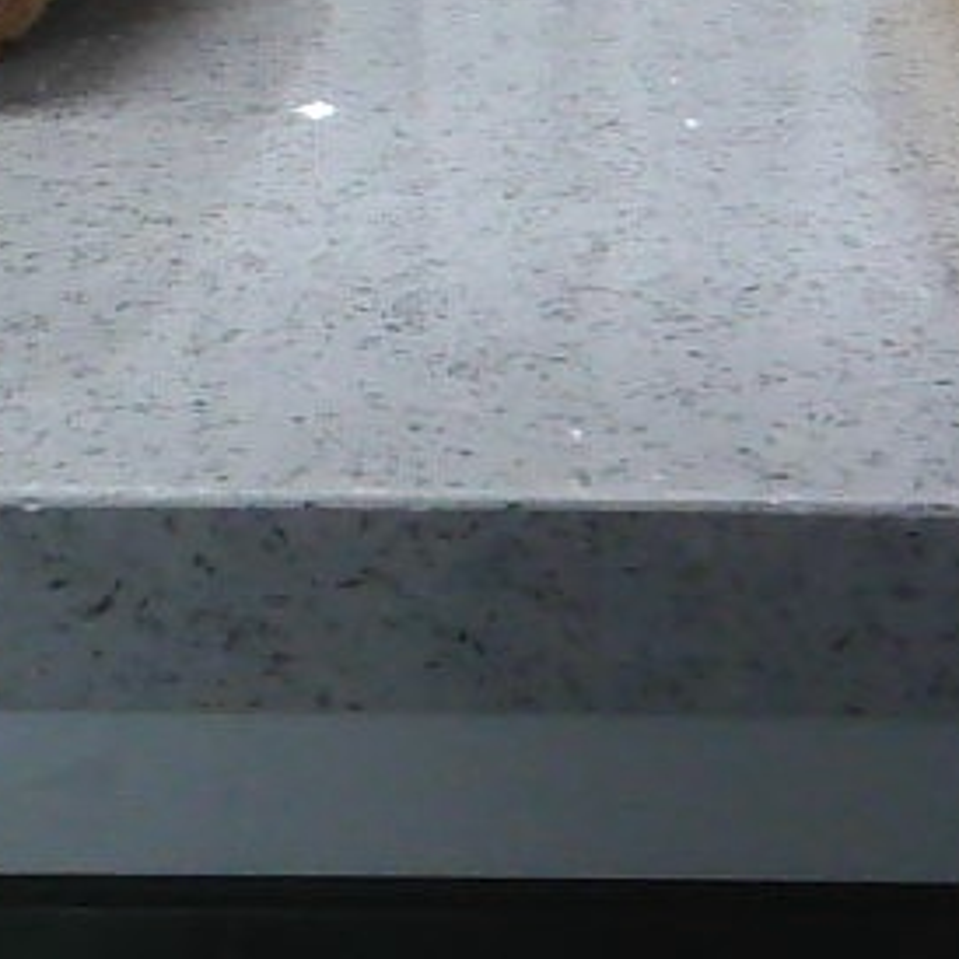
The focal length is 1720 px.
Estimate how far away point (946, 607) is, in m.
0.255
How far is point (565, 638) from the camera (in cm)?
25.9
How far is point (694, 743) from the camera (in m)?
0.291
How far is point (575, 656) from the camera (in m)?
0.260
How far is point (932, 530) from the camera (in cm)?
25.0
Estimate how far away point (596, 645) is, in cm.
26.0
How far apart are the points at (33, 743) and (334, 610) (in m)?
0.074
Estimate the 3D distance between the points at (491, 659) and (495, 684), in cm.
0.5
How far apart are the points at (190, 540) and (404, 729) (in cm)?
6.0
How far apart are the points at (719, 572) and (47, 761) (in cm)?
12.6
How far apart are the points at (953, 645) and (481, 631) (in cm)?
7.1
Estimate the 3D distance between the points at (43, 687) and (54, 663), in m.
0.005
